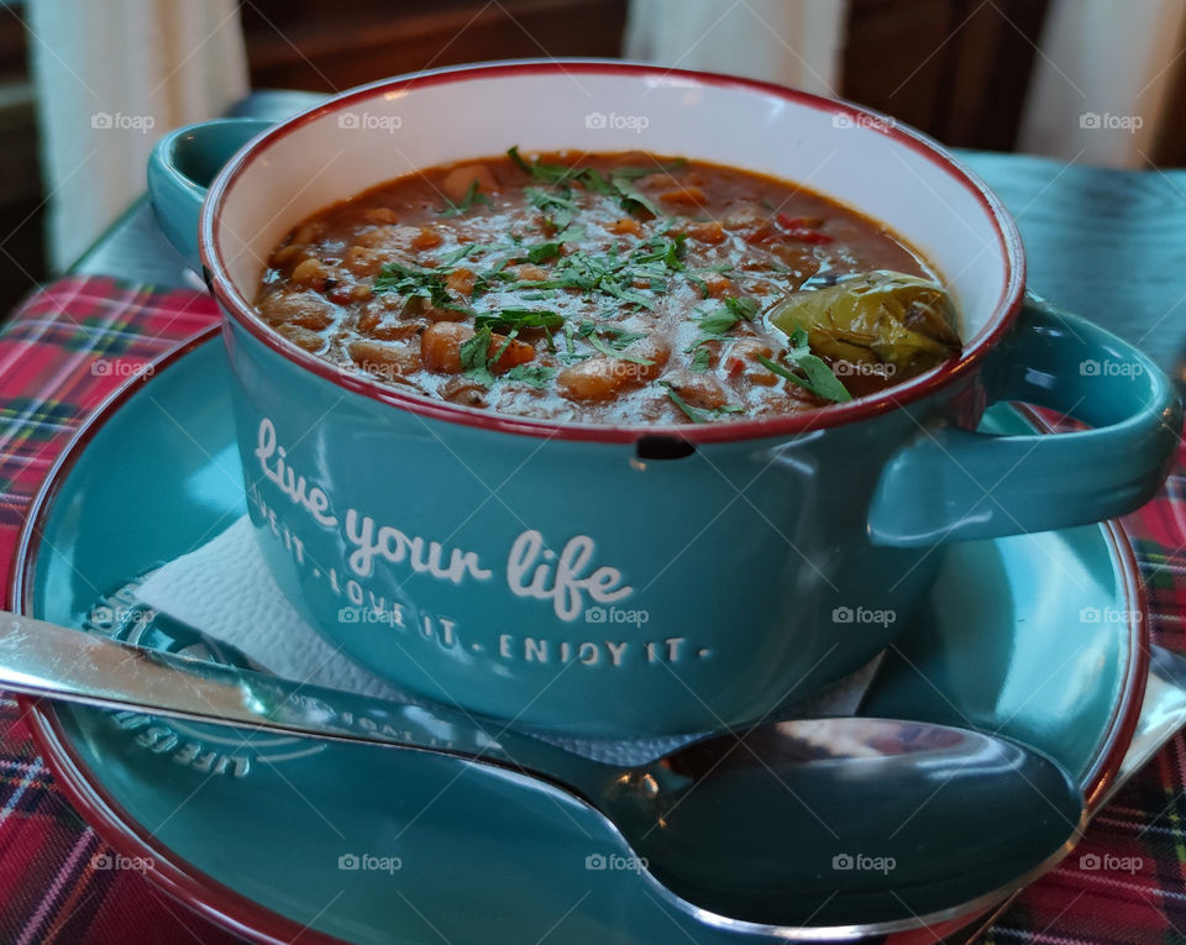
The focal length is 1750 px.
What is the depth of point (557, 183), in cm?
37.9
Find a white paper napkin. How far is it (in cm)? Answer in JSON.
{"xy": [297, 651], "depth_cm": 30.6}
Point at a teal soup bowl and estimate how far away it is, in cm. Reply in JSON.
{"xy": [639, 507], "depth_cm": 25.5}
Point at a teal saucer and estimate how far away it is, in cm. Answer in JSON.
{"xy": [445, 808], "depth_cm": 27.7}
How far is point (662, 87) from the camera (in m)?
0.377
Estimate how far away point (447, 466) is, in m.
0.256
